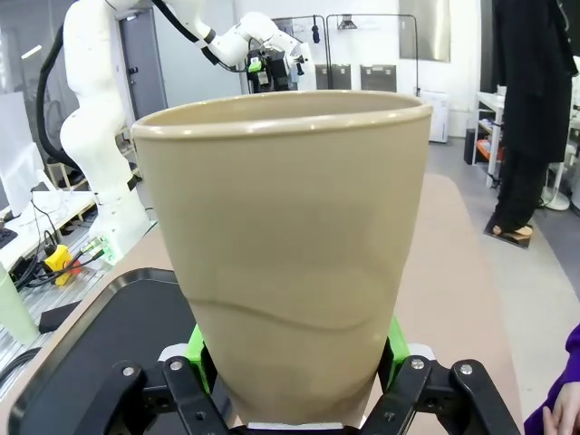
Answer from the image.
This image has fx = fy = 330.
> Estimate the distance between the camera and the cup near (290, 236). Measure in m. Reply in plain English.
The estimated depth of the cup near (290, 236) from the camera is 0.06 metres.
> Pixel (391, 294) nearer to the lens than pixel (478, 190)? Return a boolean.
True
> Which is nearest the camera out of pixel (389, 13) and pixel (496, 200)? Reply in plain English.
Looking at pixel (389, 13) and pixel (496, 200), what sits nearer the lens is pixel (496, 200).
